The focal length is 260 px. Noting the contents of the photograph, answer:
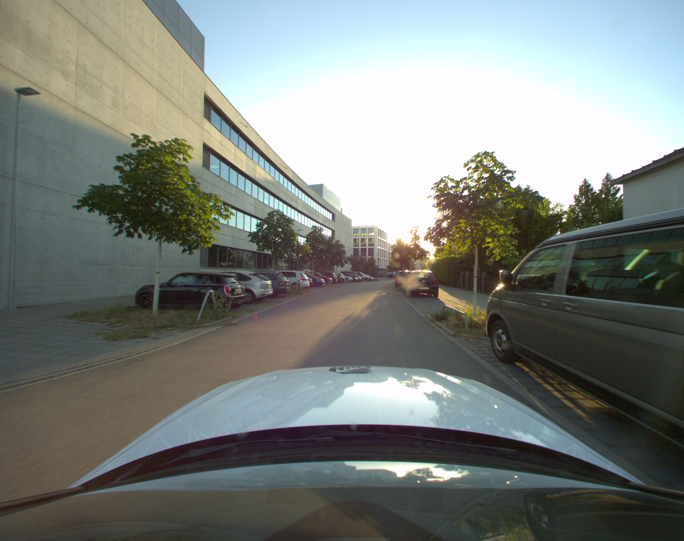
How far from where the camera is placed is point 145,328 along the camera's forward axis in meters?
6.44

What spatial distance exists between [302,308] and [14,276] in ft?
30.9

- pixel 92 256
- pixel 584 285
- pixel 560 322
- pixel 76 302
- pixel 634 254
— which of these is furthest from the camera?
pixel 92 256

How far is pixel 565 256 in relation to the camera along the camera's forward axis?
2865mm

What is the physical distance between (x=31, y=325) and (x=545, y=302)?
415 inches

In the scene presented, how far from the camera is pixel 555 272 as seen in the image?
9.90 feet

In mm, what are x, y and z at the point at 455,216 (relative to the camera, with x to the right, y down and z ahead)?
(2616, -1248, 6159)

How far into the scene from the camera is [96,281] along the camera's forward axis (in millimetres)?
11063

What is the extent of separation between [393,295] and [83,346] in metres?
12.5

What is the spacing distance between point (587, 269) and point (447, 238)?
460 cm

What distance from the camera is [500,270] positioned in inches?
155

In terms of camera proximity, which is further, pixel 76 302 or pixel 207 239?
pixel 76 302

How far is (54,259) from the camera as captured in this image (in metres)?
9.58

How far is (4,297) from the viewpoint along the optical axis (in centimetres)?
829

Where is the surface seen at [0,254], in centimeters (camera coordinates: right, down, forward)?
(-1103, -46, 815)

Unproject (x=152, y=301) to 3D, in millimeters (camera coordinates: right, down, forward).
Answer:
(-7032, 1170, 9267)

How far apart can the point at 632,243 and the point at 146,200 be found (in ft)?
30.8

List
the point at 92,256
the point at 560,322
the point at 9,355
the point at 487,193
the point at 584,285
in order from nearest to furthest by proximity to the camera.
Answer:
the point at 584,285 → the point at 560,322 → the point at 9,355 → the point at 487,193 → the point at 92,256

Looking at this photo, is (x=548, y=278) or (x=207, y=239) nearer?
(x=548, y=278)

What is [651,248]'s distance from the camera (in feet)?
6.56

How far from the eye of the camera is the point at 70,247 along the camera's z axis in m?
10.1

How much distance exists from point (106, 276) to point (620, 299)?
1609 cm

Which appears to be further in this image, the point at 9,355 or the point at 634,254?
the point at 9,355
